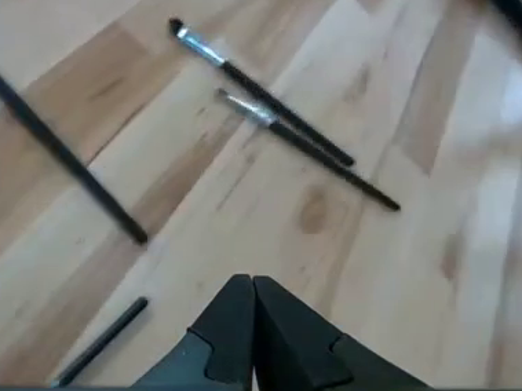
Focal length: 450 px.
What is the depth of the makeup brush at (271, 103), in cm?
27.1
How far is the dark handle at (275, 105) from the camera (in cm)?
28.2
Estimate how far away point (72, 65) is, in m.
0.216
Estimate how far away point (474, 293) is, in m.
0.301
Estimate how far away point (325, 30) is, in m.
0.322
